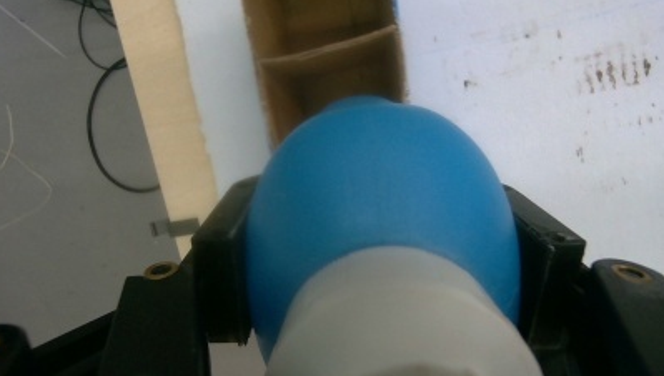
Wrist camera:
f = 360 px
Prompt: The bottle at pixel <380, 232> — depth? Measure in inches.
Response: 2.6 in

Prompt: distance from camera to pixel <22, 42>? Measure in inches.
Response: 43.1 in

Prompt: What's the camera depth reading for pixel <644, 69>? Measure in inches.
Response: 14.5 in

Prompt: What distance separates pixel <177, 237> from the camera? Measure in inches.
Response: 18.8 in

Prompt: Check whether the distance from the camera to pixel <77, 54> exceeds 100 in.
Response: No

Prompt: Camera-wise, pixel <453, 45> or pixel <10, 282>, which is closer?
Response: Pixel <453, 45>

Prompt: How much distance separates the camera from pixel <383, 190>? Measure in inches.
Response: 2.7 in

